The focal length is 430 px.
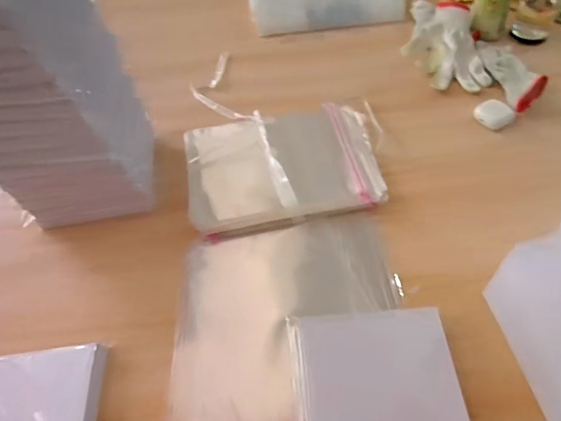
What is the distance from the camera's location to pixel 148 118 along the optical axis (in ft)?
2.174

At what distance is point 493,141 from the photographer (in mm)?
660

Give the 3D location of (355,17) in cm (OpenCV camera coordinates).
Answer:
(15.0, -38.2, 83.5)

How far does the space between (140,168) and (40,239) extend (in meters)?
0.176

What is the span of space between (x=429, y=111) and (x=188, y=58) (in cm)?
43.3

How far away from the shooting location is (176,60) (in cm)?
76.2

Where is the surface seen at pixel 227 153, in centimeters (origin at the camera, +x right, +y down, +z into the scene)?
(-7.3, -7.9, 59.8)

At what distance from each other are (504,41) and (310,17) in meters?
0.366

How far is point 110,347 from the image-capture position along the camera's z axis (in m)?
0.489

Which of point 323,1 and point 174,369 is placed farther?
point 323,1

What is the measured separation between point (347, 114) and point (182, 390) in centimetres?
44.8

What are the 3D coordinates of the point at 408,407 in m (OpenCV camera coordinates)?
(0.120, 0.183, 0.404)

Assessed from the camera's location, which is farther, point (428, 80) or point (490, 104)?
point (428, 80)

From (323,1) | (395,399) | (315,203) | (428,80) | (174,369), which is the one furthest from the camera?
(323,1)

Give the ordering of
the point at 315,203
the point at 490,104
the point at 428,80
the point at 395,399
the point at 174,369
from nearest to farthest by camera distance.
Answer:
the point at 395,399 → the point at 174,369 → the point at 315,203 → the point at 490,104 → the point at 428,80

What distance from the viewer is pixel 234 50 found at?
0.818 metres

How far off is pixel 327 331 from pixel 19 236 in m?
0.435

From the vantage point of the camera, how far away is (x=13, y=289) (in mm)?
578

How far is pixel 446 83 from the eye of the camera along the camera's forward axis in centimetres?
70.3

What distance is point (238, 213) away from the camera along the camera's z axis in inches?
22.14

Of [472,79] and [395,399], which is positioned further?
[472,79]

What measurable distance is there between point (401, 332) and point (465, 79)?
47.7cm

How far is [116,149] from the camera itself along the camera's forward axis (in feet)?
1.707
